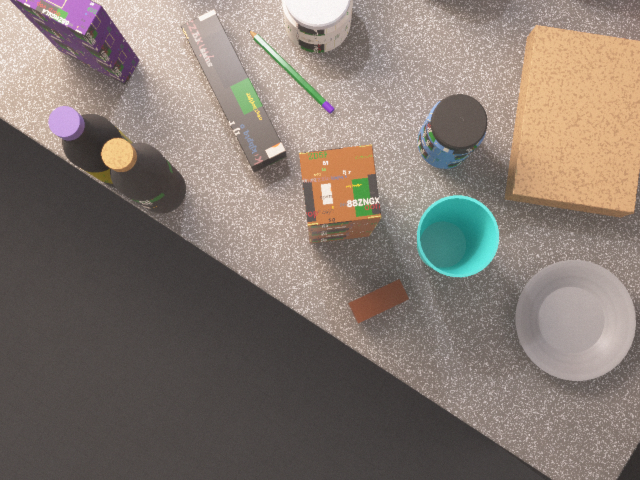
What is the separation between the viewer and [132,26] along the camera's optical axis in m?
1.052

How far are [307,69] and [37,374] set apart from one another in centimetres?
101.2

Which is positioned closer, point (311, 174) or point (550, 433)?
point (311, 174)

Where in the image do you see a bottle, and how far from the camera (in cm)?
(144, 175), 86.2 cm

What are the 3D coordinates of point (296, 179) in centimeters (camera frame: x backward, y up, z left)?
(-103.6, 7.4, 2.9)

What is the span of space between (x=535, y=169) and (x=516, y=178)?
0.025 metres

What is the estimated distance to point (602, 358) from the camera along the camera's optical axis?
1004mm

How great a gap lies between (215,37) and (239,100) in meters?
0.083

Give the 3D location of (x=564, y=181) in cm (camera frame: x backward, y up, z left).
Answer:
(-99.0, 6.9, -28.7)

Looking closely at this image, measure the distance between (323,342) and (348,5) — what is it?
91.4cm

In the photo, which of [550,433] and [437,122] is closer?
[437,122]

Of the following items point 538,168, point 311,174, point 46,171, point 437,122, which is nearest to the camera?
point 311,174

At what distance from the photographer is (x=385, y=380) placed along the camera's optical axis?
1.731m

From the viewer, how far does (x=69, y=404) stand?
1.725 m

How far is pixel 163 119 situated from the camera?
1042 mm

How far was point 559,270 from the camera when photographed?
1011 mm

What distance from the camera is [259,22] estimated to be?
3.455ft

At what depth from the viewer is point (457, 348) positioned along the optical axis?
101.8 centimetres

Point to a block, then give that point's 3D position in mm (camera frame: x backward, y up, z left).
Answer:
[378, 301], at (-996, -73, -69)
